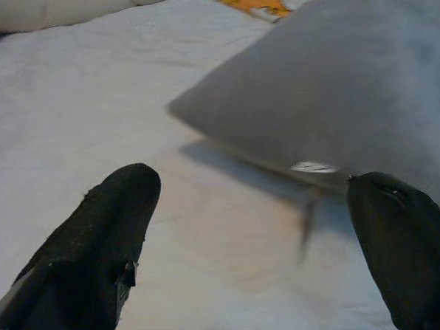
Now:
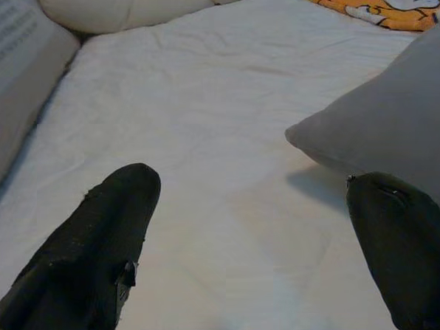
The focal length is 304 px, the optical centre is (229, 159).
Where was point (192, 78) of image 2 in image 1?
[107, 72]
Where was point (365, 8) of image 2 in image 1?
[264, 9]
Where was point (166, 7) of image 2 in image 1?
[85, 6]
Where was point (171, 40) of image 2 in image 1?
[89, 38]
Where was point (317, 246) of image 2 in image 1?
[196, 195]
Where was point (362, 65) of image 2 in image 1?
hidden
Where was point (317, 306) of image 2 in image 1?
[189, 236]
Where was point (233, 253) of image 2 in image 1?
hidden
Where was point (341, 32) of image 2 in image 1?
[243, 30]
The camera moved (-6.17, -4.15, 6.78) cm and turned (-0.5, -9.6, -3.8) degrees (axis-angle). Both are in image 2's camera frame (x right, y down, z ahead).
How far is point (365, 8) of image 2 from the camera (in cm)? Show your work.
Same point in image 1: (264, 9)
Lens distortion: small
With the camera's turn undone = (264, 9) rotated by (0.5, 9.6, 3.8) degrees = (328, 5)
Disparity in x = 328 − 365 = -37 px
Pixels from centre = 328 − 229 = 99 px
Depth = (focal length × move right − pixels from centre × move ahead) / disparity = (304 × (-6.17) − 99 × 6.78) / (-37) = (-1875.68 − 671.22) / (-37) = -2546.9 / (-37) = 68.8 cm
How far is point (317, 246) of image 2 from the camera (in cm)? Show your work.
Same point in image 1: (196, 195)
Lens distortion: small
With the camera's turn undone = (196, 195) rotated by (0.5, 9.6, 3.8) degrees = (245, 192)
Disparity in x = 245 − 317 = -72 px
Pixels from centre = 245 − 229 = 16 px
Depth = (focal length × move right − pixels from centre × move ahead) / disparity = (304 × (-6.17) − 16 × 6.78) / (-72) = (-1875.68 − 108.48) / (-72) = -1984.16 / (-72) = 27.6 cm
